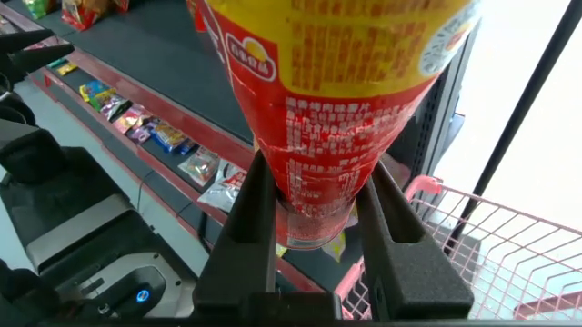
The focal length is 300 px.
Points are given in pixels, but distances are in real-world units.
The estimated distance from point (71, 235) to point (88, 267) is 6.0 centimetres.
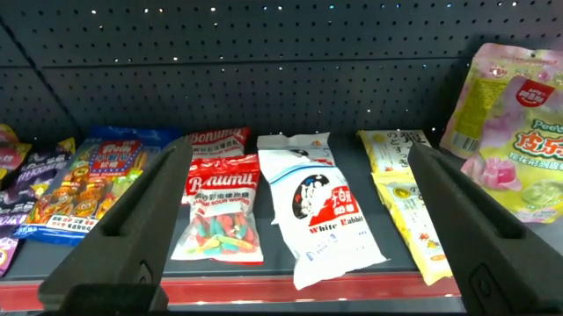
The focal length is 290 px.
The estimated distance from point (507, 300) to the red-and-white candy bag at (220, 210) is 39.4 centimetres.
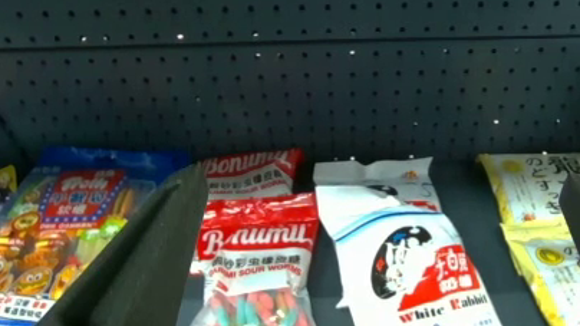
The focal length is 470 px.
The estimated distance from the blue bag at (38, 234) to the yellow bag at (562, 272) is 51.7 centimetres.
